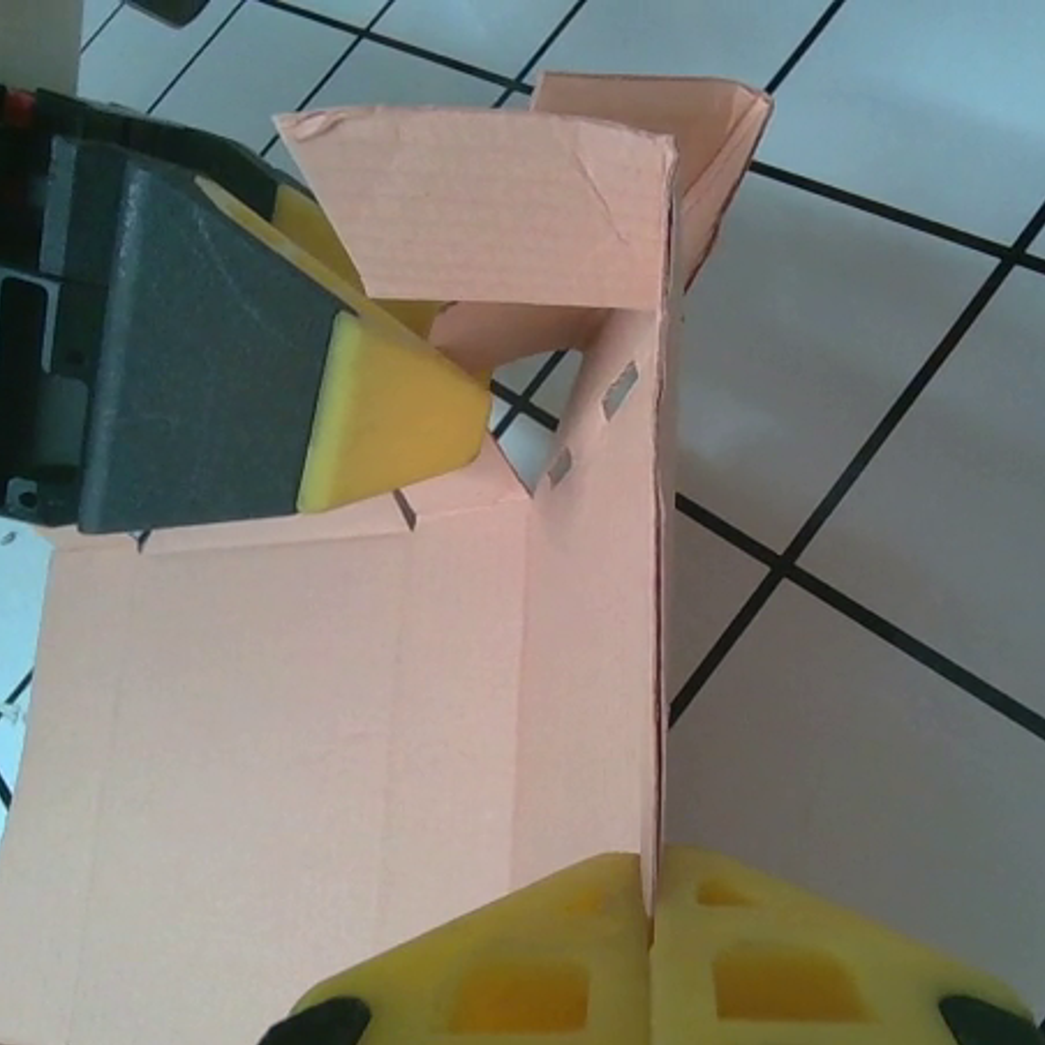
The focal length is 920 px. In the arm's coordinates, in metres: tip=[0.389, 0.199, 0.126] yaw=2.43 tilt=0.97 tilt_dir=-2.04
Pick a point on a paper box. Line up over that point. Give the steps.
Paper box: at (317, 734)
Going straight down, the gripper lands at: (831, 958)
Gap right in the image: about -0.119 m
Gap up in the image: about 0.055 m
Image right, in the arm's axes = (cos(yaw), sin(yaw)) = (cos(2.43), sin(2.43)) = (-0.757, 0.653)
Image up, in the arm's axes = (-sin(yaw), cos(yaw)) = (-0.653, -0.757)
Move = gap right * image right + gap up * image up = -0.119 * (-0.757, 0.653) + 0.055 * (-0.653, -0.757) = (0.054, -0.119) m
Target = tip + move = (0.389, 0.199) + (0.054, -0.119) = (0.443, 0.080) m
Distance to move = sqrt(0.054^2 + (-0.119)^2) = 0.131 m
Lined up to begin with (within 0.02 m)? 0.131 >= 0.02, so no
